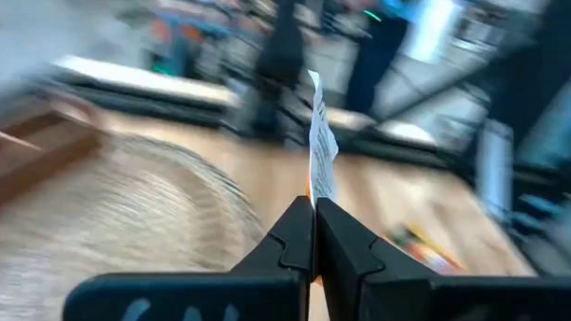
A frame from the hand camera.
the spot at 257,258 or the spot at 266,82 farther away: spot at 266,82
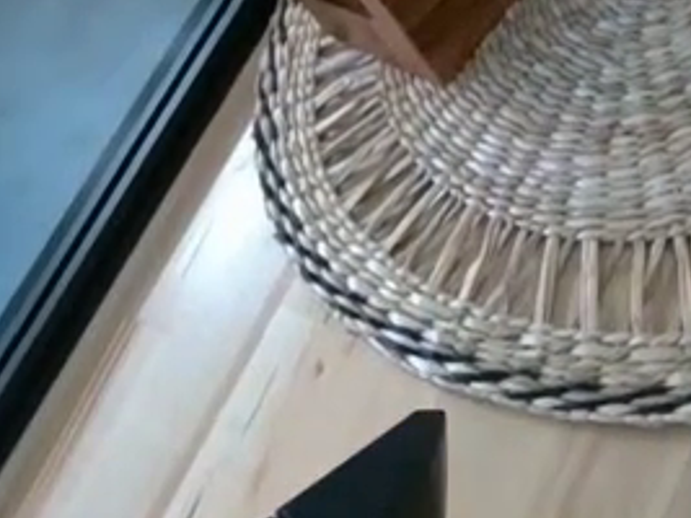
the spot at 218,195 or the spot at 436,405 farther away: spot at 218,195
